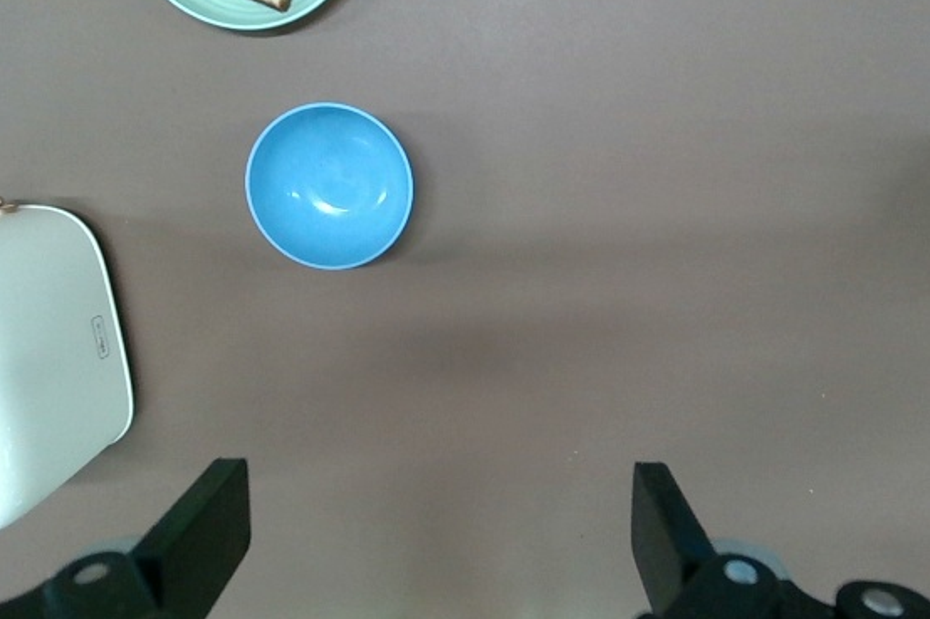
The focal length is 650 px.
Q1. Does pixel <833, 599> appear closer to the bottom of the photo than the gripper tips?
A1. Yes.

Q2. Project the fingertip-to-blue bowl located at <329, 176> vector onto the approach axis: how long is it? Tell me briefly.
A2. Still 40.5 cm.

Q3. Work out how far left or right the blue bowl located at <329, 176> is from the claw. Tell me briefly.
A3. About 12.4 cm left.

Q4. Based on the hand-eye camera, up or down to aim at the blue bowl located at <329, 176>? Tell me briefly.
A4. Up, as the camera sees it.

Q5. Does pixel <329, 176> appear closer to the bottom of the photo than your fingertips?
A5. No.

